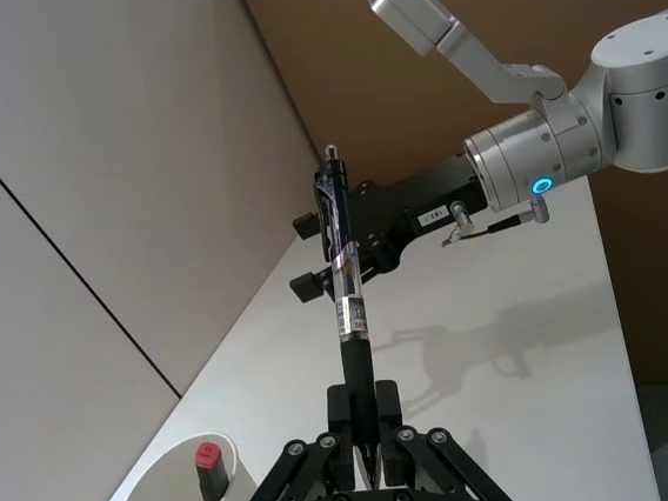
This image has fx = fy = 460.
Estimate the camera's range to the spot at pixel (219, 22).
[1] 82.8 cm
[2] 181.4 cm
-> 1
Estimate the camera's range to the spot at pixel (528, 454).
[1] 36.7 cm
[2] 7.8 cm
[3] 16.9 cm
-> 1
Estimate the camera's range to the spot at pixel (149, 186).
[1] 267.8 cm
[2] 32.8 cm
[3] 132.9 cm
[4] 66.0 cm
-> 4
